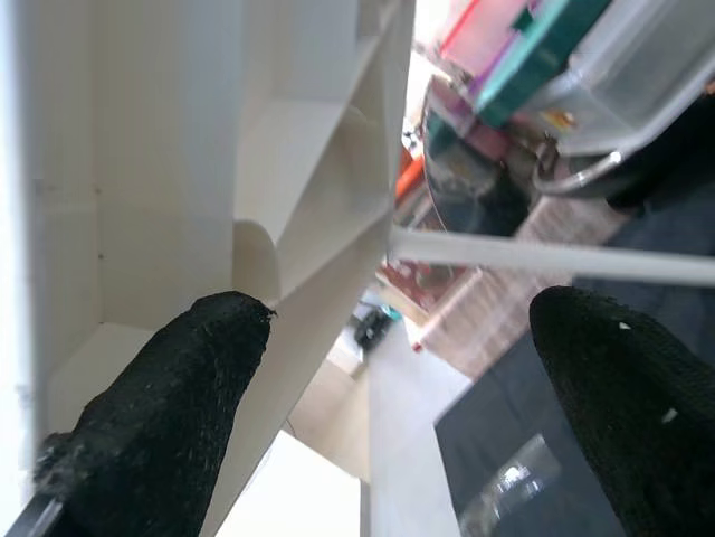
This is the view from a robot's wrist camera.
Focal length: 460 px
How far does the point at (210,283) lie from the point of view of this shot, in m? 0.100 metres
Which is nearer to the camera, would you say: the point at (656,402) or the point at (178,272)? the point at (656,402)
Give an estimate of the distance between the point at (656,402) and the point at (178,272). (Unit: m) 0.089 metres
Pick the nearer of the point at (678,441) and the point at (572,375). the point at (678,441)
